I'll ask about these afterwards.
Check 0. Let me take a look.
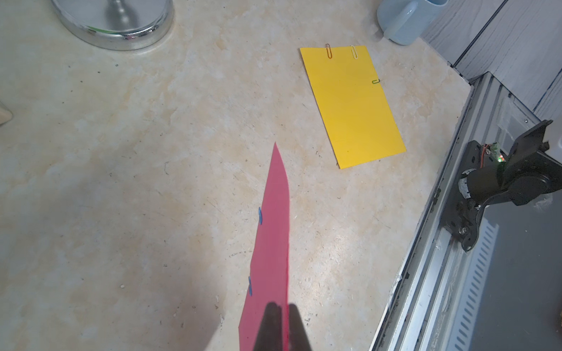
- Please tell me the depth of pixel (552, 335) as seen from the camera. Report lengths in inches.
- about 17.1 inches
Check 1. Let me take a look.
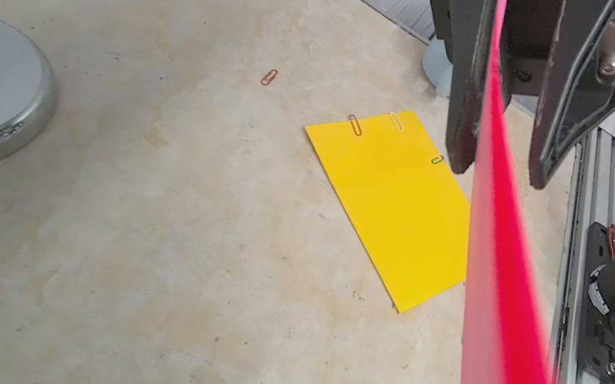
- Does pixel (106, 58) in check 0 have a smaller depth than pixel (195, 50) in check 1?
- yep
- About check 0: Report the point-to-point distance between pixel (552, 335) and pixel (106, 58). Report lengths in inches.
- about 32.8 inches
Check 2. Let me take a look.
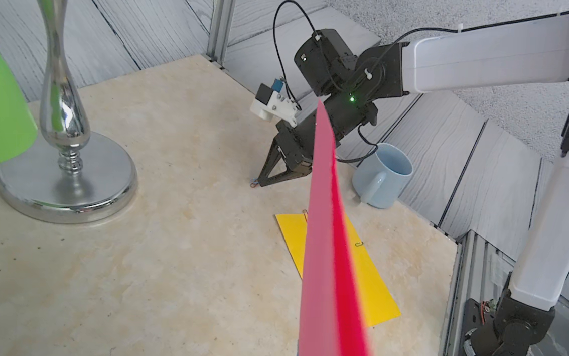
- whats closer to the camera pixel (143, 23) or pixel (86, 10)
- pixel (86, 10)
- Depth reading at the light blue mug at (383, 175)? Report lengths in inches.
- about 24.3 inches
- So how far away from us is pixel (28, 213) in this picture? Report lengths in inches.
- about 16.3 inches
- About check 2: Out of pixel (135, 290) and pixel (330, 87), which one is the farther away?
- pixel (330, 87)
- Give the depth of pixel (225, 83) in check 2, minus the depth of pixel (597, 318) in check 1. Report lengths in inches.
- 11.6 inches
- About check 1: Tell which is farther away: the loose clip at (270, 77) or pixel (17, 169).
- the loose clip at (270, 77)
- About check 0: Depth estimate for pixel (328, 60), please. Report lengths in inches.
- about 16.8 inches
